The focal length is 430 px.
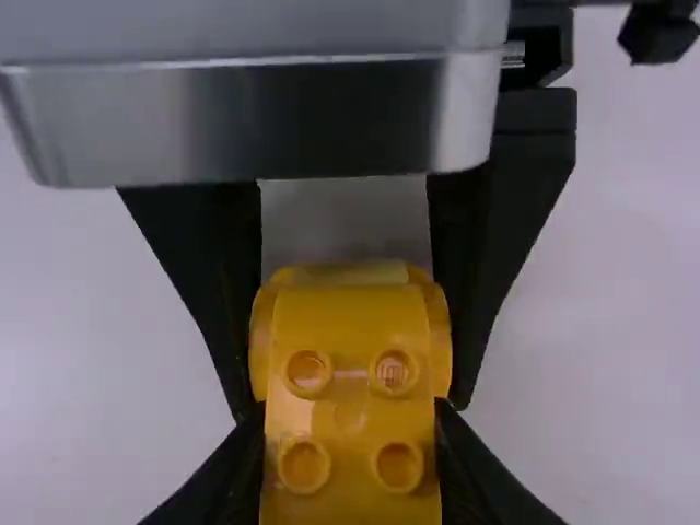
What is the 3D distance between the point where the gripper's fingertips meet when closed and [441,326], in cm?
2.9

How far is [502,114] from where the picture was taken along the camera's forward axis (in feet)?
0.26

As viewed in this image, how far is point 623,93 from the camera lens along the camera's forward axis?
0.18 metres

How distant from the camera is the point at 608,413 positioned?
0.13 m

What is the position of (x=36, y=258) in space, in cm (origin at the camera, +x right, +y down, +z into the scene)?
(-11.8, -0.3, 15.9)

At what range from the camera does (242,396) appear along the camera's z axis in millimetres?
116

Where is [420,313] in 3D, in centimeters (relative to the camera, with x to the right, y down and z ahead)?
(1.4, 0.9, 8.7)

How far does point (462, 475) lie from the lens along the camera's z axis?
0.207 feet

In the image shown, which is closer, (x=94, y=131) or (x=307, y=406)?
(x=94, y=131)

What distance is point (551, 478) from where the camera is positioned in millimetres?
126

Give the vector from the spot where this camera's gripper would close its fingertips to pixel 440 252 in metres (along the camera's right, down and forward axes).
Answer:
(0.026, -0.039, 0.034)

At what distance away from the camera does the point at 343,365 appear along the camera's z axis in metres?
0.08

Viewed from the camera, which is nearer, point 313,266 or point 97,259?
point 313,266

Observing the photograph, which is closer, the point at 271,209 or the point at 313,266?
the point at 313,266

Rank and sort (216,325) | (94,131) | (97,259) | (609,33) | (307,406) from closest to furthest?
1. (94,131)
2. (307,406)
3. (216,325)
4. (97,259)
5. (609,33)

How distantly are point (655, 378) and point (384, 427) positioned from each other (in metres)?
0.11

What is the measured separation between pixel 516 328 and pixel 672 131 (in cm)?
11.2

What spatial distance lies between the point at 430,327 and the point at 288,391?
0.03m

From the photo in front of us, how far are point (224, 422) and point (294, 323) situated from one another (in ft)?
0.22

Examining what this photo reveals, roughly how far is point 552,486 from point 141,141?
5.44 inches

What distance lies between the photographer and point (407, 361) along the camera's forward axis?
8.1 cm

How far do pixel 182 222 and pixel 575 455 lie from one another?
0.422ft

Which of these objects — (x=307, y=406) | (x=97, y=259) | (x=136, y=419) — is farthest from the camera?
(x=97, y=259)

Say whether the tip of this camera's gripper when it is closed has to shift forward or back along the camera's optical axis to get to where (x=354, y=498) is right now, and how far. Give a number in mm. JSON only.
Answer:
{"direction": "back", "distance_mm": 20}

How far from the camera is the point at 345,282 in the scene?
98 millimetres

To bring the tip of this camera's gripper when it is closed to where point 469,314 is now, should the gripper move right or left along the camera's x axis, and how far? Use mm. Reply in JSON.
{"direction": "right", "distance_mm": 28}

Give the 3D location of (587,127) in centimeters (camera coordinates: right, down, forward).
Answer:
(9.8, -5.8, 17.6)
